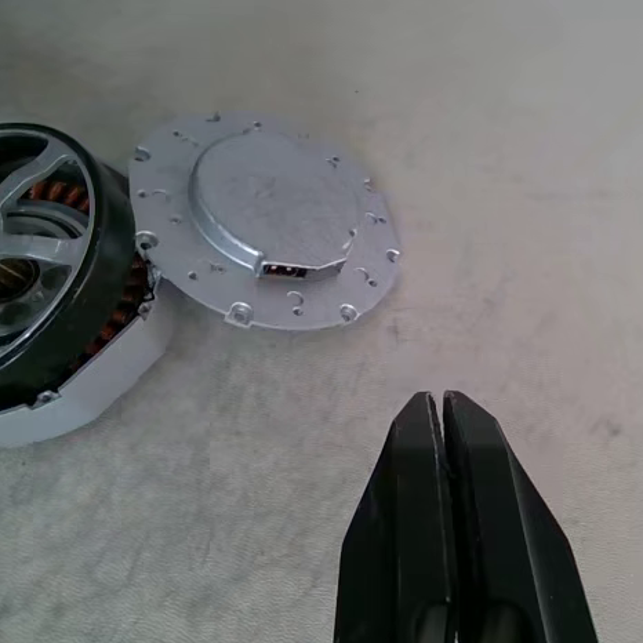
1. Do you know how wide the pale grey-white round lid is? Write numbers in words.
Nine centimetres.
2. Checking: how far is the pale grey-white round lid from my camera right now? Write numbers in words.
Eighteen centimetres.
